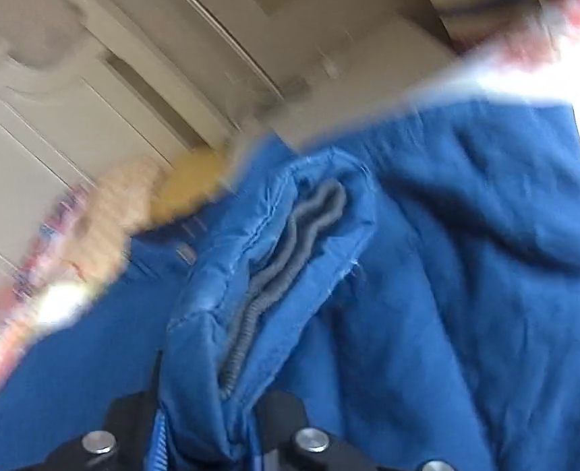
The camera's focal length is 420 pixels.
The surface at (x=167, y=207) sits 93.1 cm from the camera.
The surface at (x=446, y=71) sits 60.1 cm from the camera.
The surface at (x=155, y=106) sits 100.2 cm from the camera.
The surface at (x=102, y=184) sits 104.8 cm from the camera.
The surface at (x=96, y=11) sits 80.0 cm from the camera.
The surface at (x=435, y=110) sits 24.6 cm from the camera.
